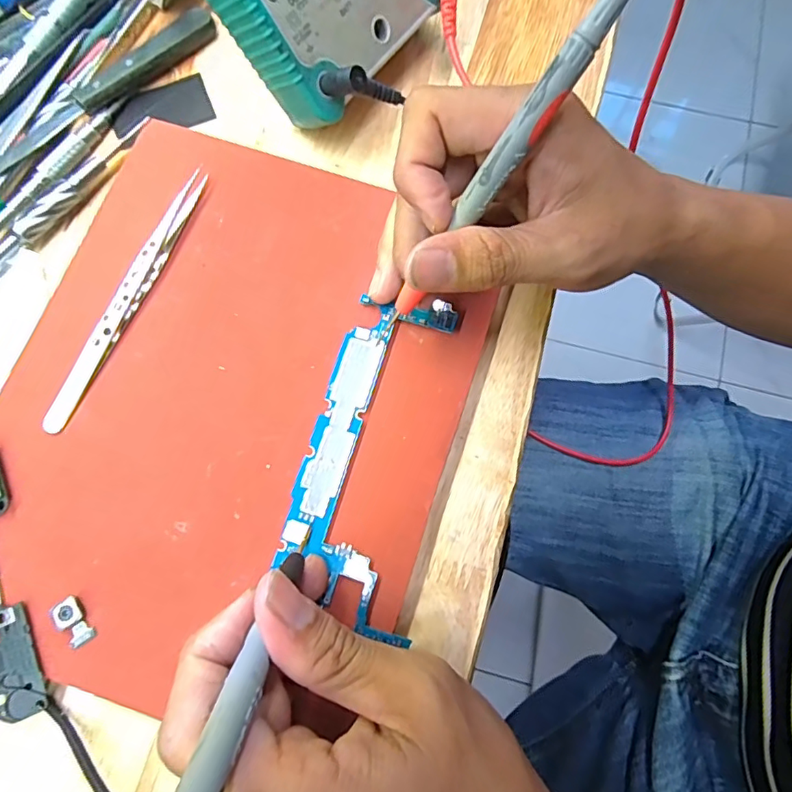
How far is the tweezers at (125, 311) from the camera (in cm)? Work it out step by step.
Edge pixels: (199, 170), (46, 432)
True size parallel to the image plane ≈ 13.8 cm
Apparent size = √((199 − 46)² + (432 − 170)²) = 303 px
Focal length ≈ 520 px
Depth = focal length × true size / apparent size = 520 × 13.8 / 303 = 23.7 cm
